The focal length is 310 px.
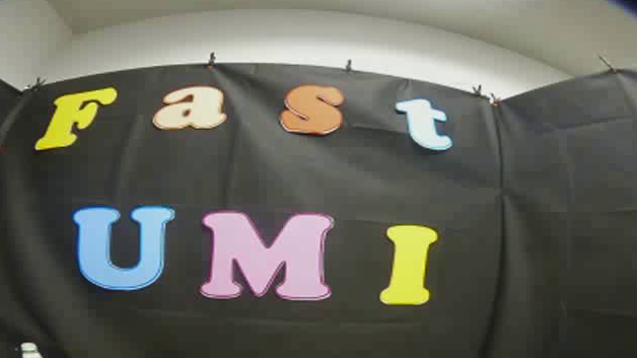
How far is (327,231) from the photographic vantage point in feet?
2.698

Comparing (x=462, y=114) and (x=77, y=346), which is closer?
(x=77, y=346)

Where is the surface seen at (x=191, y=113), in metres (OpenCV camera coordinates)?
(-0.393, -0.270, 0.910)

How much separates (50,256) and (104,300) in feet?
0.924

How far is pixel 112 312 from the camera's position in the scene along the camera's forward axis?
2.223ft

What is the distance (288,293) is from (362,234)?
0.897ft

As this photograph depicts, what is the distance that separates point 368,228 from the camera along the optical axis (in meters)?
0.843

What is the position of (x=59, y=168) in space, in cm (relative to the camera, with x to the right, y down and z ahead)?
(-84.8, -13.7, 74.4)

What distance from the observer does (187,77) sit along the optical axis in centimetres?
95.8

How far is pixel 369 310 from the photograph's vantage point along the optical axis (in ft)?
2.529

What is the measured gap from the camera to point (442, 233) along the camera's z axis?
87.2cm

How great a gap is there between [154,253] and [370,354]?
713 millimetres

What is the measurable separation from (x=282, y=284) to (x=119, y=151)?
72.9 centimetres

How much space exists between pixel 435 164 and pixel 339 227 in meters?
0.403

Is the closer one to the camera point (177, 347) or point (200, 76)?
point (177, 347)

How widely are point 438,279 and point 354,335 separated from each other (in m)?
0.318

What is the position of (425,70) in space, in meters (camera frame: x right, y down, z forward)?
(0.418, -0.535, 1.089)

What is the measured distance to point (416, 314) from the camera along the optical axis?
0.785 meters

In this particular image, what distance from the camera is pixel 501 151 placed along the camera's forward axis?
991 millimetres

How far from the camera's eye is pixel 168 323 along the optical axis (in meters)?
0.694
